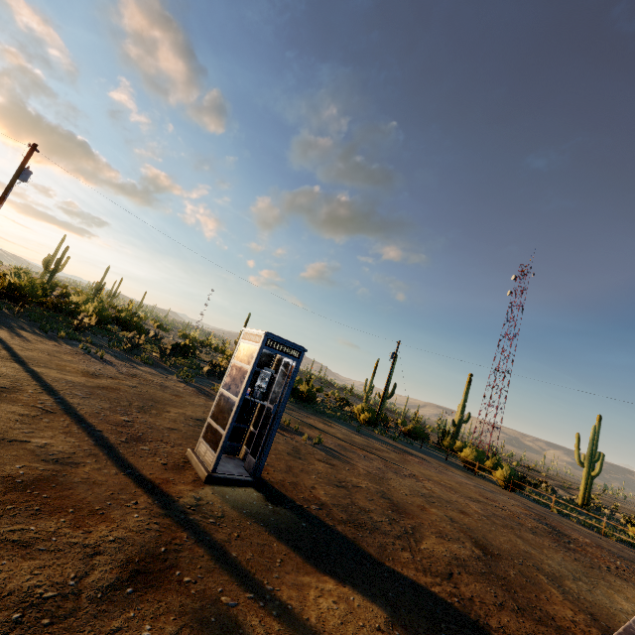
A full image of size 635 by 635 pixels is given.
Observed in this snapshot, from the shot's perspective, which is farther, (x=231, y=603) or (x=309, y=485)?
(x=309, y=485)

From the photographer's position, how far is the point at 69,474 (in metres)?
4.10

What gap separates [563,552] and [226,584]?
1073 cm

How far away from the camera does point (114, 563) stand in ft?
9.57

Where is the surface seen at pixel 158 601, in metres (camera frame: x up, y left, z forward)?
(-2.42, 1.36, 2.70)

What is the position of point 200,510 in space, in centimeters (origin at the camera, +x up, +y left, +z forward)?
(-266, 161, 438)

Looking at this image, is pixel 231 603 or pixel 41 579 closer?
pixel 41 579

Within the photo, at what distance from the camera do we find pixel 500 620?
14.3 ft

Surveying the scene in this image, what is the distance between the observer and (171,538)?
11.7 feet

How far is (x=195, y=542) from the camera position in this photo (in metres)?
3.66

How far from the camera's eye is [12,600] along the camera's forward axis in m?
2.26

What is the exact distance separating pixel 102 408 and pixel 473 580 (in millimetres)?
7892

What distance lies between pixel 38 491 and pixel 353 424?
25398 millimetres

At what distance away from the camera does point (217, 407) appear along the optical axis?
20.2 ft

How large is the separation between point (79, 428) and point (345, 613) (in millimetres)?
5114

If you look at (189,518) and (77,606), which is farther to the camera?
(189,518)

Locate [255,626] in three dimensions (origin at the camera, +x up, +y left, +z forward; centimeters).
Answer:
(-271, 54, 278)

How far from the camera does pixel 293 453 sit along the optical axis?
9266 mm

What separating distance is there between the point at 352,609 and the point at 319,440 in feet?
30.1

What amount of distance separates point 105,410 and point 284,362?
13.6 ft

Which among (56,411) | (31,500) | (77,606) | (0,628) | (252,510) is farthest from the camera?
(56,411)

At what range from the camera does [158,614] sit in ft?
8.47

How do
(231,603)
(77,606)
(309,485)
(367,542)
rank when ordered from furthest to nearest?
(309,485) > (367,542) > (231,603) > (77,606)
